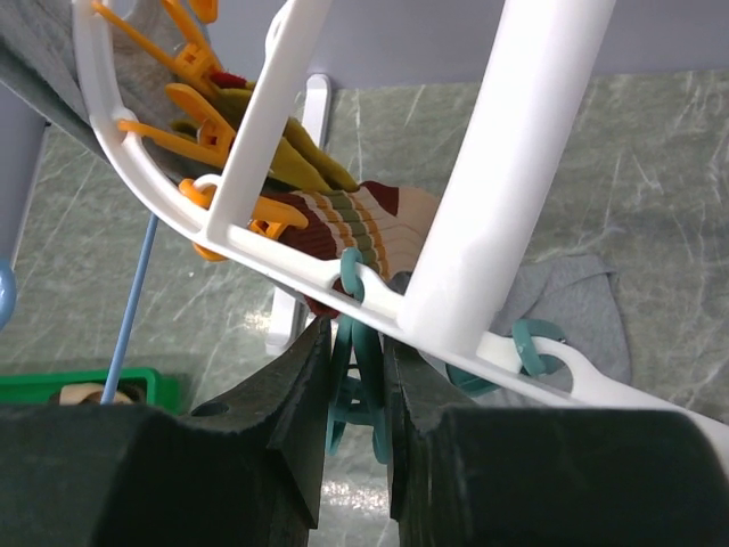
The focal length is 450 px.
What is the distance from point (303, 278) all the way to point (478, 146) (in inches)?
2.42

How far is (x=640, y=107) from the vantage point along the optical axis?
51.9 centimetres

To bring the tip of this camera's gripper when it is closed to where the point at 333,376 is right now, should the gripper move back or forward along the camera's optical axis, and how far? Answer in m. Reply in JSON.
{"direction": "back", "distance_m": 0.021}

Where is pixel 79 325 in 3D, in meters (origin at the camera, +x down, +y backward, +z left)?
(0.079, -0.645, 0.427)

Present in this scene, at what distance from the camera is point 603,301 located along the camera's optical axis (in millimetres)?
469

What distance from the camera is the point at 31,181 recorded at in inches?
30.14

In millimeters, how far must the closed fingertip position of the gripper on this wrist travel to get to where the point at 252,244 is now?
43

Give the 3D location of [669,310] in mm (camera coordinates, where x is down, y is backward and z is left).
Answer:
(42, -468, -312)

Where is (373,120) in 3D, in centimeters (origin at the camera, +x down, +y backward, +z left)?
(-20.2, -60.0, 0.0)

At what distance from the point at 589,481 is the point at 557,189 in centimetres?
54.3

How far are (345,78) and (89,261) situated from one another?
46.4cm

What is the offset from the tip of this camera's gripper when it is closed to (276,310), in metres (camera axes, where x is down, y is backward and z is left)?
(0.030, -0.403, 0.114)

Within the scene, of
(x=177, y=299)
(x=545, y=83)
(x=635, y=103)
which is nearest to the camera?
(x=545, y=83)

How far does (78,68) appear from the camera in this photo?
16.2 cm

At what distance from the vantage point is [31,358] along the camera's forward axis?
65.2 centimetres

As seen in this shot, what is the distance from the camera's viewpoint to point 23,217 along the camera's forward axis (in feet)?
2.36

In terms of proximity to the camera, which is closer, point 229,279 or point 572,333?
point 572,333

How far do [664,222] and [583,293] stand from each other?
0.12 m

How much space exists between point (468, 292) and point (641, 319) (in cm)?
43.8

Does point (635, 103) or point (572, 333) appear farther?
point (635, 103)

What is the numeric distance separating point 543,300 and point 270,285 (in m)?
0.34

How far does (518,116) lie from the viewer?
0.386ft

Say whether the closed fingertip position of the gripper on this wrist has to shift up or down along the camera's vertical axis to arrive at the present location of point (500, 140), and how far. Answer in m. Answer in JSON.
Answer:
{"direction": "up", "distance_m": 0.053}

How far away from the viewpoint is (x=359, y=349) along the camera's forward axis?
5.20 inches

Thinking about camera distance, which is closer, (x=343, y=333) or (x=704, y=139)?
(x=343, y=333)

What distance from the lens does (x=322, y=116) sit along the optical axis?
59.6 cm

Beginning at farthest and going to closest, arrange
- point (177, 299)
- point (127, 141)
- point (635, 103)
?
point (177, 299) > point (635, 103) > point (127, 141)
